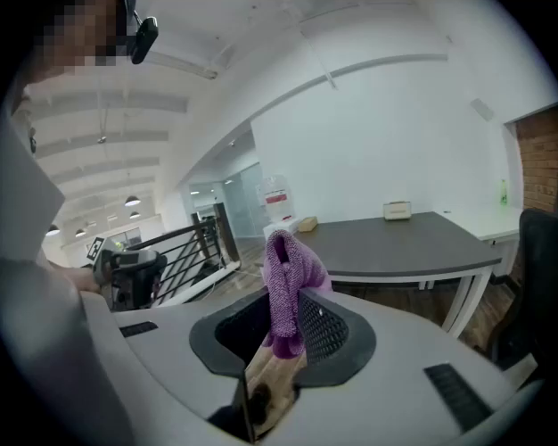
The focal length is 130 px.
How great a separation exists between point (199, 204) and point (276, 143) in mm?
4151

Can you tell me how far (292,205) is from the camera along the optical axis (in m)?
1.409

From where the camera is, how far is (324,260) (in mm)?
619

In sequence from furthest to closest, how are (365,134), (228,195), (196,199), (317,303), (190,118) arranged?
(228,195) → (196,199) → (190,118) → (365,134) → (317,303)

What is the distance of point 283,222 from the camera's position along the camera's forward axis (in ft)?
4.220

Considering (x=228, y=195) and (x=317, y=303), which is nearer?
(x=317, y=303)

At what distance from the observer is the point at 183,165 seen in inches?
103.80

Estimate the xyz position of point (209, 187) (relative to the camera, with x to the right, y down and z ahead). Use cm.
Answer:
(-261.5, -132.3, 468.9)

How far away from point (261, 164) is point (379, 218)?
4.447 ft

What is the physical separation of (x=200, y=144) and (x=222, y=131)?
740 mm

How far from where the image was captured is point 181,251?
8.718 feet

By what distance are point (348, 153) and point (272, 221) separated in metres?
0.934

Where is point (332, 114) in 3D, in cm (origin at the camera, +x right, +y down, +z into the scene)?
(47.3, -97.9, 96.3)

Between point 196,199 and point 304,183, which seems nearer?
point 304,183

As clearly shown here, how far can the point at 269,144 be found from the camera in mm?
1392

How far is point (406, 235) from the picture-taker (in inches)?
22.28

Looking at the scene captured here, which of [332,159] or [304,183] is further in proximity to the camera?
[304,183]

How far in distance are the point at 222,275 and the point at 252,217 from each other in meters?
2.535

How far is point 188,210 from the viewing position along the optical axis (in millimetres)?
3948

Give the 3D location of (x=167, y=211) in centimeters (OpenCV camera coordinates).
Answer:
(-414.7, -39.9, 417.2)

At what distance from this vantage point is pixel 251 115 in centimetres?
136.8

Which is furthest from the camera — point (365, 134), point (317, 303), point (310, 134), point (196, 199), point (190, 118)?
point (196, 199)

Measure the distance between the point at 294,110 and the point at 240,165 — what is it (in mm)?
3349
